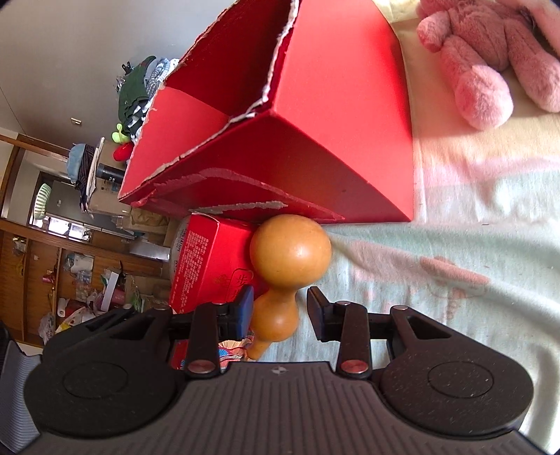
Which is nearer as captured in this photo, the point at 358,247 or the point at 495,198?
the point at 495,198

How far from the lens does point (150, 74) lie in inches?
23.19

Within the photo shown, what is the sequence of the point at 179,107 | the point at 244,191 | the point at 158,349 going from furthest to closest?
the point at 179,107
the point at 244,191
the point at 158,349

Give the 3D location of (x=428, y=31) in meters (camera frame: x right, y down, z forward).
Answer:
(0.099, -0.130, 0.115)

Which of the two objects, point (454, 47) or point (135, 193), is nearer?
point (454, 47)

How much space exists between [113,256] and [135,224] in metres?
1.350

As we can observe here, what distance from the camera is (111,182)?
1021mm

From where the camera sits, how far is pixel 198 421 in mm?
38

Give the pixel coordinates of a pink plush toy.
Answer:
(490, 63)

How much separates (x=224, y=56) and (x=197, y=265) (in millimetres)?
230

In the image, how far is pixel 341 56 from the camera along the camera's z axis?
0.321ft

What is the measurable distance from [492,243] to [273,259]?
0.121 metres

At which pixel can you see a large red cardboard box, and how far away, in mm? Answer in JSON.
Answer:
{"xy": [315, 140], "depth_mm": 82}

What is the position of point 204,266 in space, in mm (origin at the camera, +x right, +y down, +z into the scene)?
(-50, 26, 166)

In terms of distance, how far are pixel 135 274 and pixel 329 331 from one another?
7.519ft

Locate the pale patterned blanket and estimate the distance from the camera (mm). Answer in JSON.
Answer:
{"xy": [455, 280], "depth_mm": 116}

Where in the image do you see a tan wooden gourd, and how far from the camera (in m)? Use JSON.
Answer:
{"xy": [289, 259], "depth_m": 0.133}

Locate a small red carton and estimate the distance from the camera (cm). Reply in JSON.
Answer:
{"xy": [210, 259], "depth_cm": 16.6}

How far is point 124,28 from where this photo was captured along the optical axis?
1.779ft

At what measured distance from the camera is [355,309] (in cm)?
8.9

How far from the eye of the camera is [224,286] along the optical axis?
175mm

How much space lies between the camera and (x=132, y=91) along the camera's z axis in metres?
0.590
